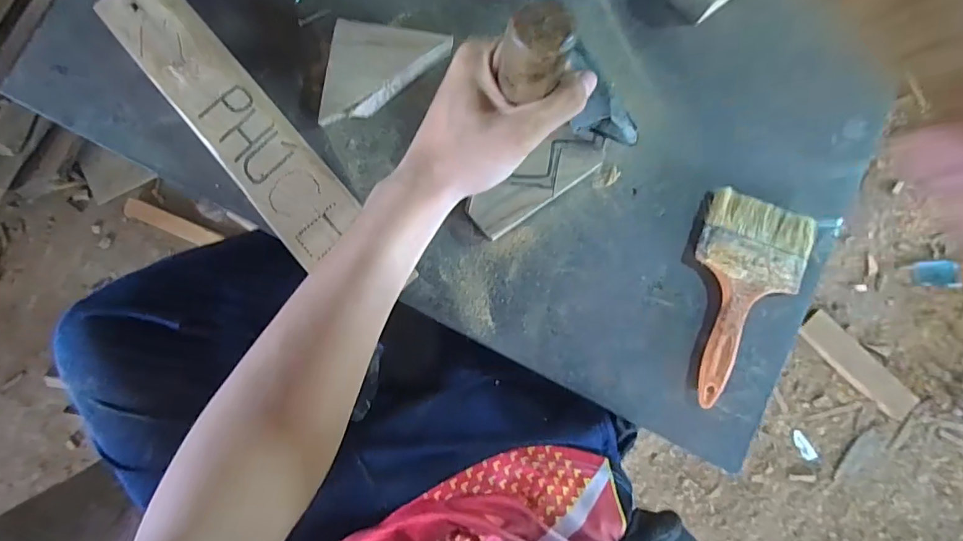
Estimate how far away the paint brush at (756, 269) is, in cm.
43.1
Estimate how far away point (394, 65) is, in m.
0.458
